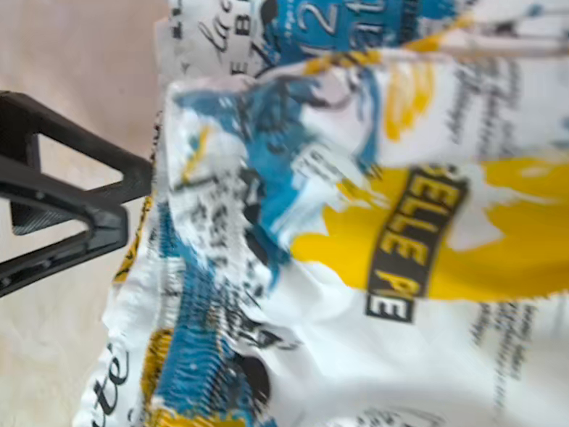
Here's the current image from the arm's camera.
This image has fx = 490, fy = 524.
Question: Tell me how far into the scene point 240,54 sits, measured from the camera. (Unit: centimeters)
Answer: 22.3 cm.

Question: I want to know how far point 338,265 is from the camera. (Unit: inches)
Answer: 6.9 in.

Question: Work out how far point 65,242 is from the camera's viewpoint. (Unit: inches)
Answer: 7.0 in.

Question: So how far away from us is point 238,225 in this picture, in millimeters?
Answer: 186 mm.

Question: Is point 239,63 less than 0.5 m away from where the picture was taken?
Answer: Yes.

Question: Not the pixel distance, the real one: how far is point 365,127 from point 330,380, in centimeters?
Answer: 9.6 cm.

